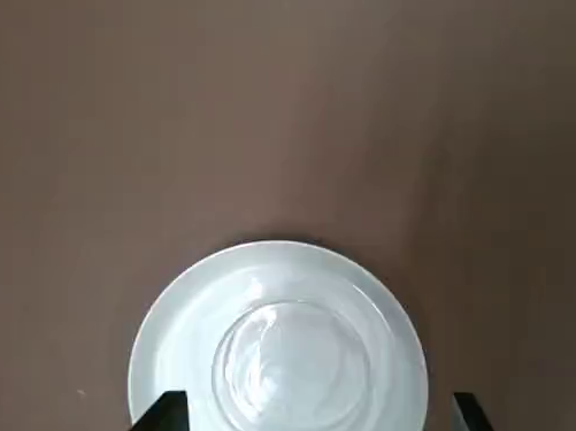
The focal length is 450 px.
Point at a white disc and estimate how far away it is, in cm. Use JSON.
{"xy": [293, 352], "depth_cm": 27.9}
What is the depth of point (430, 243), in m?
0.28
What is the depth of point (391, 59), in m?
0.27
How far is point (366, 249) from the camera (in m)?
0.28
